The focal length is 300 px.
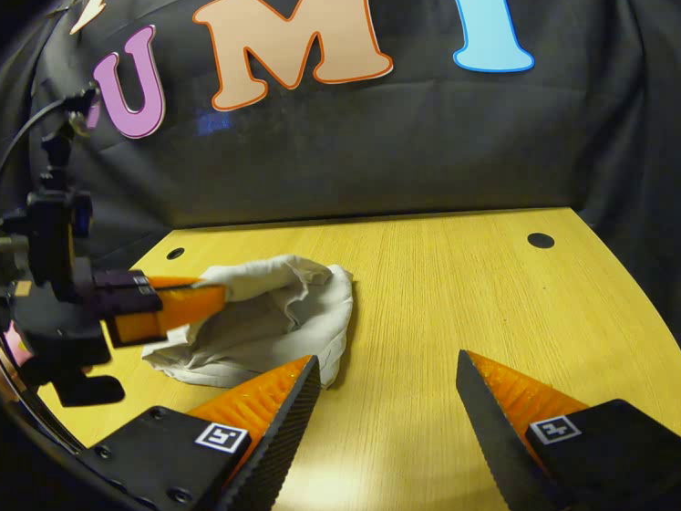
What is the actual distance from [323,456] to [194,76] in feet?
2.489

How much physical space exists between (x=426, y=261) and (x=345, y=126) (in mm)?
324

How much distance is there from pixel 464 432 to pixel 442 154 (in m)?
0.522

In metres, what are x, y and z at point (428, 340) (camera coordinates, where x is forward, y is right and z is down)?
(0.363, 0.114, 0.130)

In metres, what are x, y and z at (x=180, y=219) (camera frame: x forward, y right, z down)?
(0.761, -0.468, -0.109)

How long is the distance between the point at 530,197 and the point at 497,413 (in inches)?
24.09

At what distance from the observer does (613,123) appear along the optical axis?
13.89 inches

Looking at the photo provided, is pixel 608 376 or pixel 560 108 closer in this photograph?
pixel 608 376

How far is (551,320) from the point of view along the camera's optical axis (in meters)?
0.330

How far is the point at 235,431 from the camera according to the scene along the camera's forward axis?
7.9cm

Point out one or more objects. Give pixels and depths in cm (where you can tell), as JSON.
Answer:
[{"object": "table", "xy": [481, 295], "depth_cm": 40.9}, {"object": "trousers", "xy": [263, 314]}]

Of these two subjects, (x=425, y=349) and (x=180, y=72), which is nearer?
(x=425, y=349)

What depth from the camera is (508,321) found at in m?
0.354

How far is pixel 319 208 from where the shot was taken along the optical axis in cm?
66.5

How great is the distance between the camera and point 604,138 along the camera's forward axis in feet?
1.253

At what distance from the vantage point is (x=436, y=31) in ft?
1.121

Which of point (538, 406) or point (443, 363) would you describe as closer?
point (538, 406)

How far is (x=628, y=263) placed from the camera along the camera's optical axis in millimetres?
475
